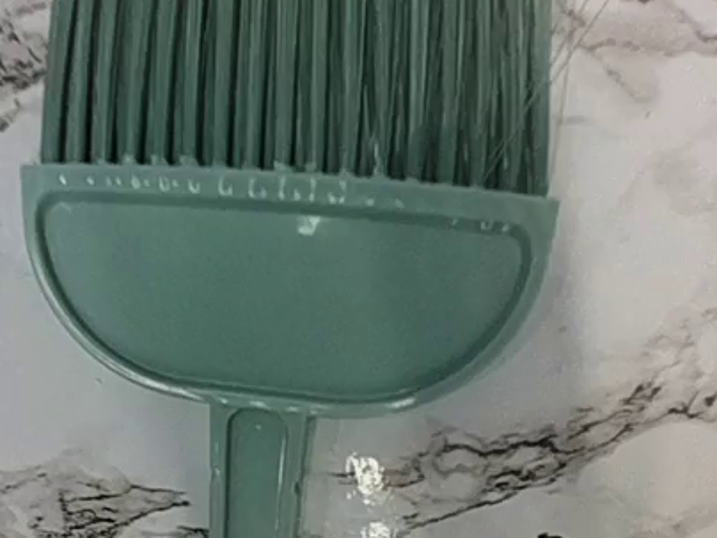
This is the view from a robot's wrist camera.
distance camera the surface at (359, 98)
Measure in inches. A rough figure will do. Looks like 5in.
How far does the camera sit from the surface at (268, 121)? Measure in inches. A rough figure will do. It's 5in away.
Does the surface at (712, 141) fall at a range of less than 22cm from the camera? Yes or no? yes
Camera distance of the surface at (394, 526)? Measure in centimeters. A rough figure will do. 15cm, roughly.
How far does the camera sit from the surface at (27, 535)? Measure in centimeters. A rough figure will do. 15cm or so.
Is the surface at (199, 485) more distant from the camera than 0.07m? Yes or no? yes
